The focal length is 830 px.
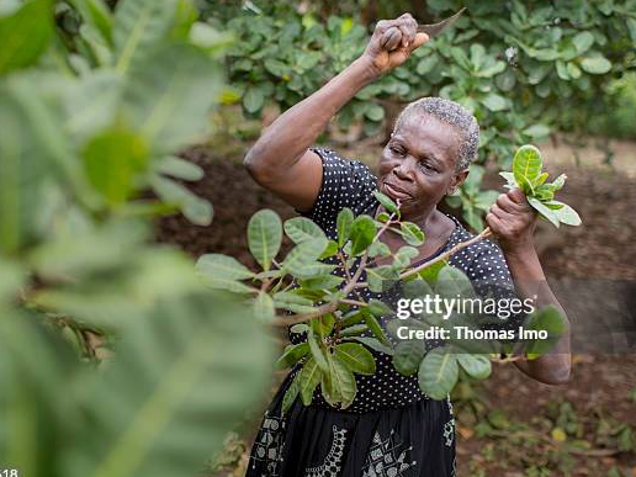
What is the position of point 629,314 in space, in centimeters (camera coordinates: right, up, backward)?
(113, -28, -301)

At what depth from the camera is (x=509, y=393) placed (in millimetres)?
4118

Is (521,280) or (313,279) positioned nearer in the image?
(313,279)

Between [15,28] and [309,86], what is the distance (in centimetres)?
237

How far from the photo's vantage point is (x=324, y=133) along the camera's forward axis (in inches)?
154

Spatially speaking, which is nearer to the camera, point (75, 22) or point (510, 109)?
point (75, 22)

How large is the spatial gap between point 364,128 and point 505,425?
1579 millimetres

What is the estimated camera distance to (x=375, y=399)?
1.93 m

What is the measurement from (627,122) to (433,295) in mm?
11385

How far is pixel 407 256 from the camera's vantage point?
1225 millimetres

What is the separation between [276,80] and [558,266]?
3296 mm

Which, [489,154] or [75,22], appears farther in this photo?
[489,154]

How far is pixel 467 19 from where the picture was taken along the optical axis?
309 centimetres

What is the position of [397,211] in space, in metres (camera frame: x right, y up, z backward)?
(0.14, 0.05, -1.42)

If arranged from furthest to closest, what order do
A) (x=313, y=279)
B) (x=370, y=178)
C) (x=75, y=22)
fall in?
(x=75, y=22)
(x=370, y=178)
(x=313, y=279)

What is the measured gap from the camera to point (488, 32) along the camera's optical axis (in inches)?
123

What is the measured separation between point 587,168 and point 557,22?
6226mm

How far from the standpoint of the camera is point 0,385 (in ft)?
1.29

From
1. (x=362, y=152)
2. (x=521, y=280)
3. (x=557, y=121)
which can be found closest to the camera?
(x=521, y=280)

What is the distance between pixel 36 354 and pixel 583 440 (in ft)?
12.2

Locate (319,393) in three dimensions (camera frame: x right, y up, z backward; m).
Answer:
(0.00, -0.37, -1.97)

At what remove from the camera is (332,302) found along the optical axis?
1143 mm

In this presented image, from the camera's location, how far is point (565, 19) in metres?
3.07
